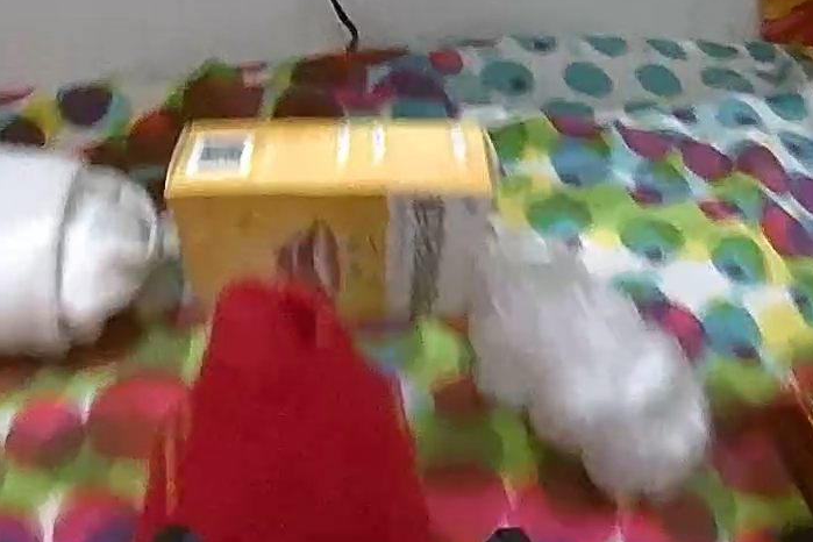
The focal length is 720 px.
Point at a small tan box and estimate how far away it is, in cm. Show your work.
Position in the image: (375, 212)
Edge pixels: (176, 219), (489, 219)
Span in the image = 489 - 176 = 313 px
Physical span ≈ 8.2 cm
Depth = focal length * physical span / span in the image = 720 * 8.2 / 313 = 18.9 cm
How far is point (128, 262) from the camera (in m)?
0.19
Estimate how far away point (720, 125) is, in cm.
27.5
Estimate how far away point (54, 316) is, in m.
0.19
